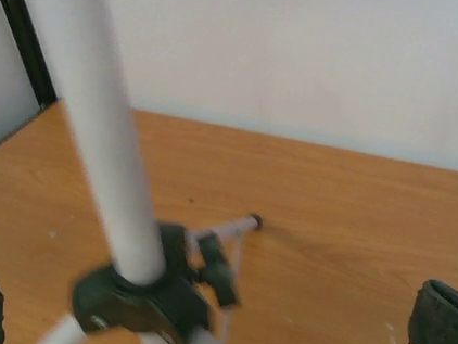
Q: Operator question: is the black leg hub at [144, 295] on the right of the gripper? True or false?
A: false
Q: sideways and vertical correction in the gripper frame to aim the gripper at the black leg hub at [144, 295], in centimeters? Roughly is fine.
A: left by 3cm, down by 6cm
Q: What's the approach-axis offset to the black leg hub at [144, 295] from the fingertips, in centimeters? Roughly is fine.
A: 5cm
